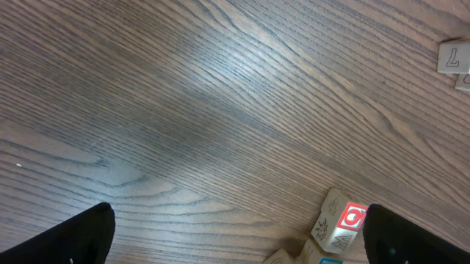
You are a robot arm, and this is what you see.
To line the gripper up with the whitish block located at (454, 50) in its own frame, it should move 21.1 cm to the right and 4.3 cm up.
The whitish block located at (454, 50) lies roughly 27.5 cm from the fingertips.
